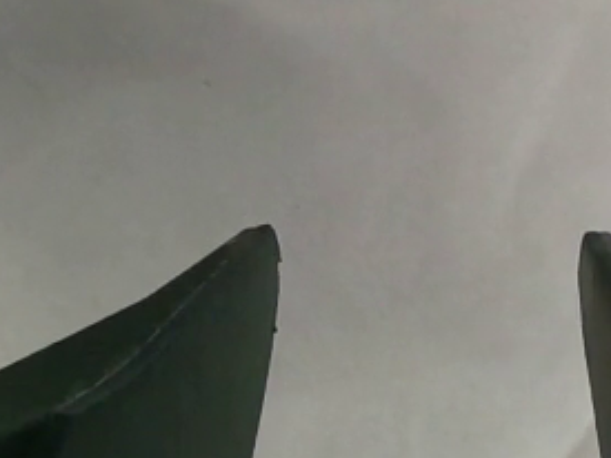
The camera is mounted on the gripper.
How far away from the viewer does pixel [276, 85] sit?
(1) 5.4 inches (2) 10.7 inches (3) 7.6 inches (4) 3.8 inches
3
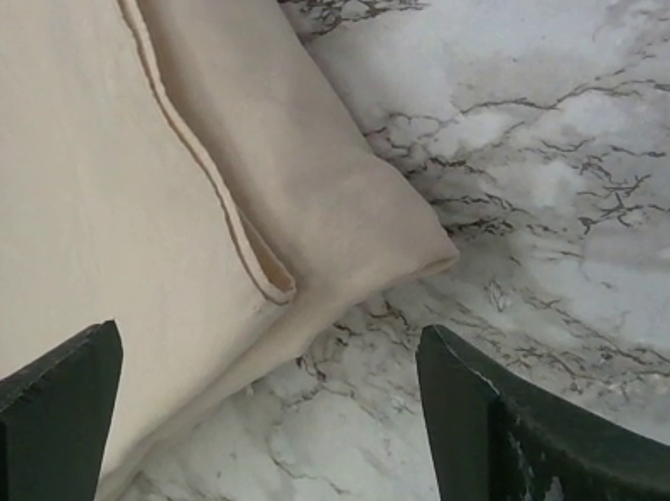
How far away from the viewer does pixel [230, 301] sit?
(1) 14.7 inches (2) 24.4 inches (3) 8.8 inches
3
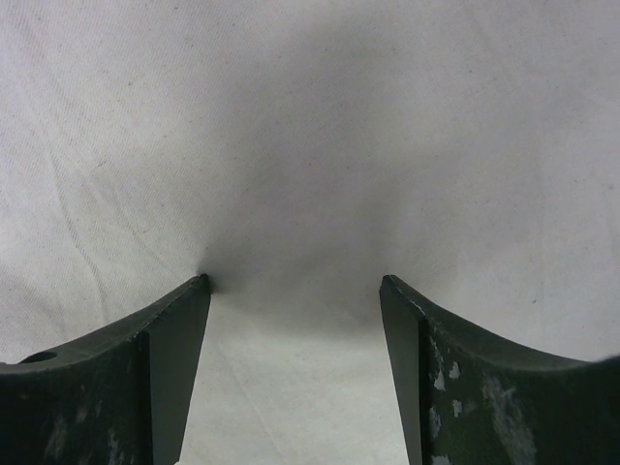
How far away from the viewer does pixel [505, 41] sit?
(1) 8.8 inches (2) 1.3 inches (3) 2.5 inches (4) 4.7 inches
4
